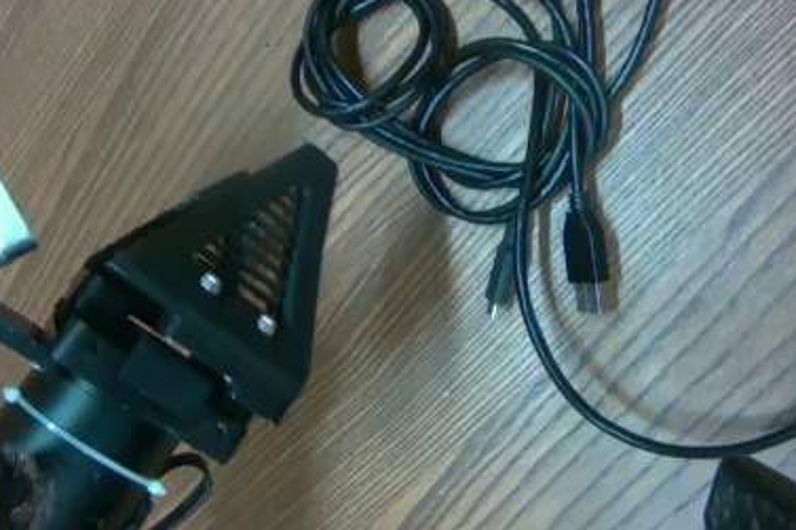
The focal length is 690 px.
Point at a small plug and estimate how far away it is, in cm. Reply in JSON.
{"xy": [583, 235], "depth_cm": 28.1}
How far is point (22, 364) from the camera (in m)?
0.430
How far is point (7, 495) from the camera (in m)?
0.085
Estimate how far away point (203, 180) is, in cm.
37.3
